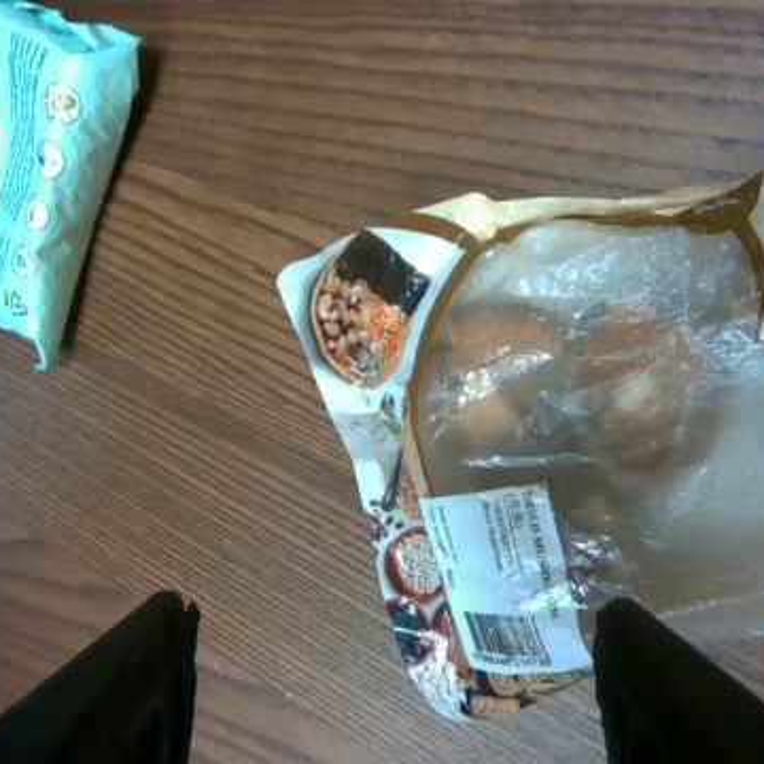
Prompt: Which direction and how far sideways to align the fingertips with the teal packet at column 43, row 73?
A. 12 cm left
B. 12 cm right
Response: A

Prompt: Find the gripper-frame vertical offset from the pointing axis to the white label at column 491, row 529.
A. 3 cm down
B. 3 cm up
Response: A

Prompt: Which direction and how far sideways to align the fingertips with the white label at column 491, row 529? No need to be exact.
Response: 2 cm right

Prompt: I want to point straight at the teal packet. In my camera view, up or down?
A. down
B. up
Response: B

